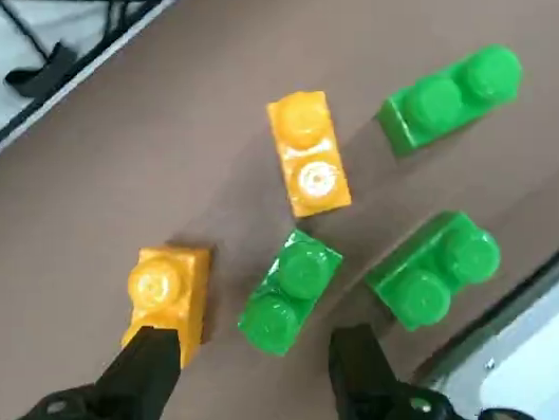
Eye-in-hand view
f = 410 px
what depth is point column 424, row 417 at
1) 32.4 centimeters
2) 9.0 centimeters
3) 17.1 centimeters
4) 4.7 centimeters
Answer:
2
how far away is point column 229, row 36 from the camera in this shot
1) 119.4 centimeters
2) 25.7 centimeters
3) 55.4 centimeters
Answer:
2
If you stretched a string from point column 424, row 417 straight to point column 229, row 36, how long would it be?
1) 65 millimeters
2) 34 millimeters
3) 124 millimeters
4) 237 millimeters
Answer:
4
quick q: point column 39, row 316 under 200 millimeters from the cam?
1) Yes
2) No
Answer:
2
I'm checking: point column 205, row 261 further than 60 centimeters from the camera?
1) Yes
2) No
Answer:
2
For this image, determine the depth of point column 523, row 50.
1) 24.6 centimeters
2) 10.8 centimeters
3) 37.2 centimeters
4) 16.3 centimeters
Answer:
1
